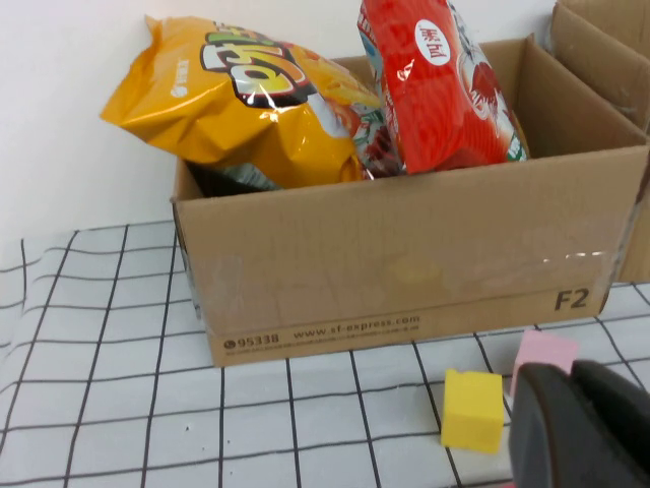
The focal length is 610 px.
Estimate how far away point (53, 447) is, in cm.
42.9
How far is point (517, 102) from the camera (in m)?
0.616
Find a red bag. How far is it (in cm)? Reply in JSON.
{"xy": [450, 121], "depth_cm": 37.4}
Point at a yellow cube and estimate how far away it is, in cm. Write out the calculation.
Position in the image: (472, 411)
Endpoints: (471, 448), (476, 372)
Apparent size = sqrt((476 - 471)^2 + (448 - 372)^2) = 76 px
Physical size ≈ 5.0 cm
Distance from the camera = focal length * physical size / apparent size = 610 * 5.0 / 76 = 40.1 cm
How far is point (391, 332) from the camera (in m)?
0.483
